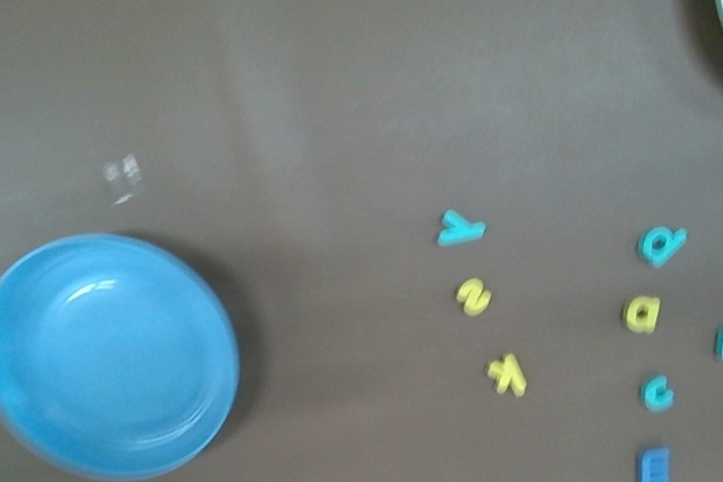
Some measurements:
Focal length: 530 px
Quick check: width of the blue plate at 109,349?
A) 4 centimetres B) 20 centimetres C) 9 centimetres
B)
